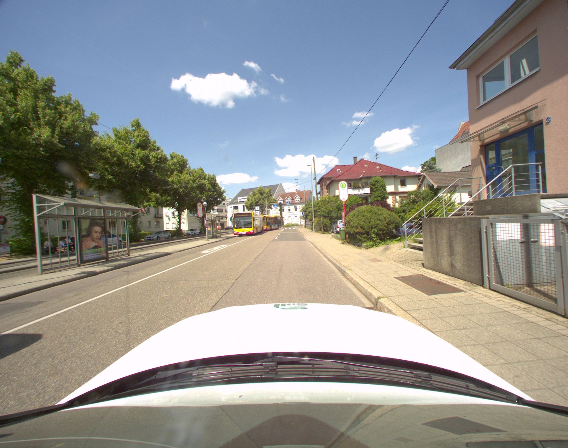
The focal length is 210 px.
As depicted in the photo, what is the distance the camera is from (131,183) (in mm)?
25793

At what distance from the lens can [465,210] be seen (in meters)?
6.31

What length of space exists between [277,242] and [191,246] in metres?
6.27

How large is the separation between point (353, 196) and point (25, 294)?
1076 inches

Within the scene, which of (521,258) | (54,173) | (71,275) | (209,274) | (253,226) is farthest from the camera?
(253,226)

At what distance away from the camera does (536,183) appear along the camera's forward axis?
6.51 m

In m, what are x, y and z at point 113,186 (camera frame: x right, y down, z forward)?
(-19.50, -4.04, 23.76)

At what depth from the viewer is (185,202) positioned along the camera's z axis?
41.9m

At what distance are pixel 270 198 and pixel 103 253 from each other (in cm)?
4913

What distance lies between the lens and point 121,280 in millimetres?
6381

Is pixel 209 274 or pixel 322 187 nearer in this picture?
pixel 209 274

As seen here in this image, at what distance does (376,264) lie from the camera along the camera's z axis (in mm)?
6077

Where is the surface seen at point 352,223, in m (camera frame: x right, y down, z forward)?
(3.15, 0.04, 10.42)

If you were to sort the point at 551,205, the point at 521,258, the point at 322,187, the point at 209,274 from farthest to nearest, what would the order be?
the point at 322,187, the point at 209,274, the point at 551,205, the point at 521,258

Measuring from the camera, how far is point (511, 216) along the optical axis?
12.2 feet

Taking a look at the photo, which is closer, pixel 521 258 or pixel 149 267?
pixel 521 258

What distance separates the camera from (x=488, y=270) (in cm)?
366

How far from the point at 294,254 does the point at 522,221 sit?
781 cm

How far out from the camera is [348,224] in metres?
11.4

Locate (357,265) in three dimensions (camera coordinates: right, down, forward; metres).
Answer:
(2.11, 1.27, 6.45)

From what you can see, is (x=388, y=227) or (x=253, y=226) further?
(x=253, y=226)

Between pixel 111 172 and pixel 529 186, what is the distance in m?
30.0

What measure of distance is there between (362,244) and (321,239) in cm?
627
